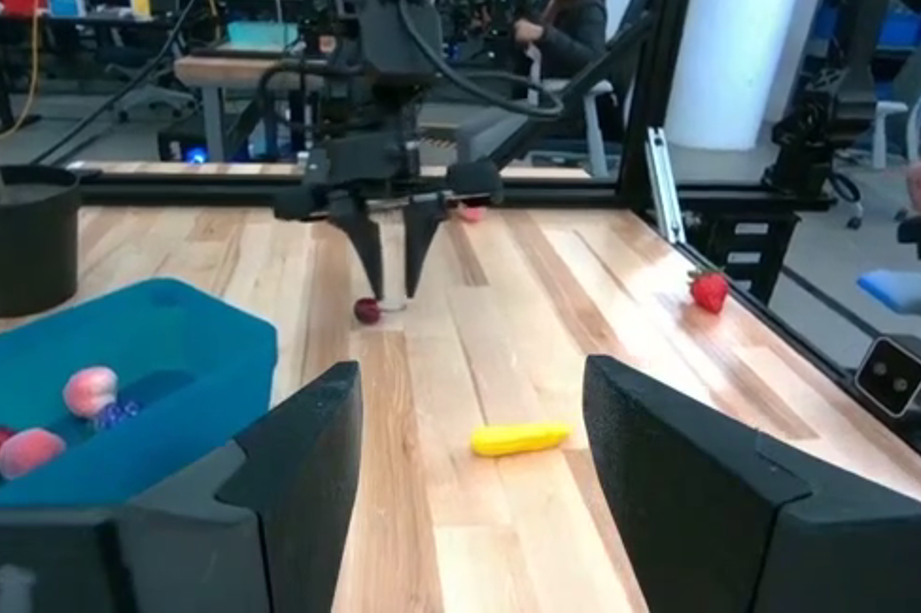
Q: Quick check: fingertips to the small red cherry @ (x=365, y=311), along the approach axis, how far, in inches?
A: About 15.1 in along the axis.
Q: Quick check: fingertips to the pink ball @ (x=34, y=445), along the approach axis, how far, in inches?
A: About 7.1 in along the axis.
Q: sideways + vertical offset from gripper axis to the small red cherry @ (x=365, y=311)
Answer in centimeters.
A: You'd move 5.1 cm left and 14.8 cm down.
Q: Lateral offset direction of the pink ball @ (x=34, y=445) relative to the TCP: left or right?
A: Going by the photo, left.
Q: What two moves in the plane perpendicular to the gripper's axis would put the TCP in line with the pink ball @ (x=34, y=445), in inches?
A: Shift 8.4 in left and 5.5 in down.
